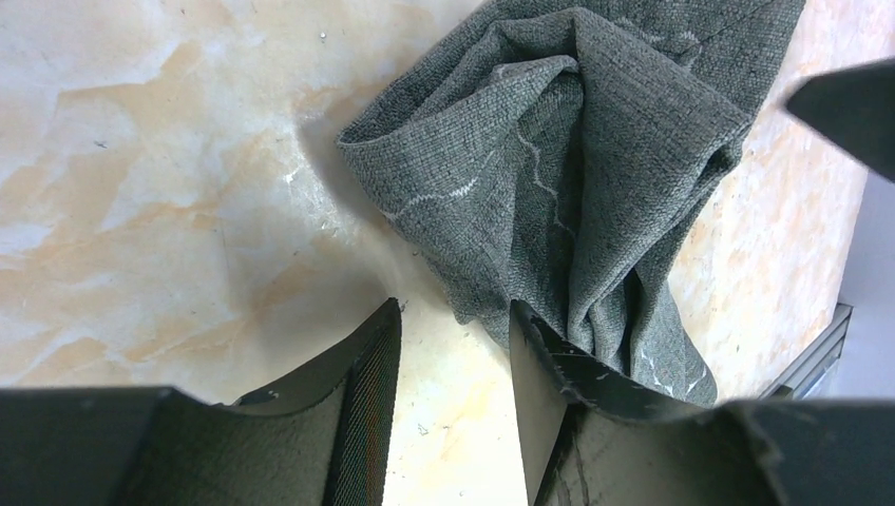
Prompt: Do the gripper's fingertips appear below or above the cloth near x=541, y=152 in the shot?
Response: below

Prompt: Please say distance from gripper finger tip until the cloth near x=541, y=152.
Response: 57 mm

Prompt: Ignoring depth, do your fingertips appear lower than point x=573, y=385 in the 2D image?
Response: no

